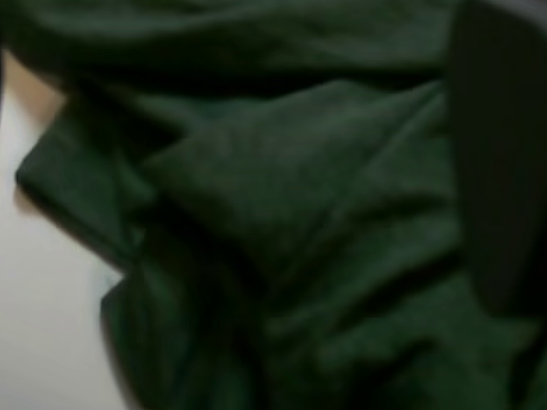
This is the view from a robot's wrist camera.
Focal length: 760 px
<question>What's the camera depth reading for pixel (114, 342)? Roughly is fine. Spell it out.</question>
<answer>Twenty-five centimetres.</answer>
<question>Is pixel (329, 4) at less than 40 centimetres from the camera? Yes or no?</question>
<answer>Yes.</answer>
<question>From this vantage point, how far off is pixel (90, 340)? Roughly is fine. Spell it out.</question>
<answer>Twenty-five centimetres.</answer>
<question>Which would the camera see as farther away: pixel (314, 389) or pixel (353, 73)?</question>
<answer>Pixel (353, 73).</answer>
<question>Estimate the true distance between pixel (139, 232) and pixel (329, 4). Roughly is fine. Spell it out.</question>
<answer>Ten centimetres.</answer>
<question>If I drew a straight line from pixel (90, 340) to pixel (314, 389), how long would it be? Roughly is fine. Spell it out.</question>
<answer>Seven centimetres.</answer>
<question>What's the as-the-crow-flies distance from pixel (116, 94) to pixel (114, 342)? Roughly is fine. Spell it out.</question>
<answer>Eight centimetres.</answer>
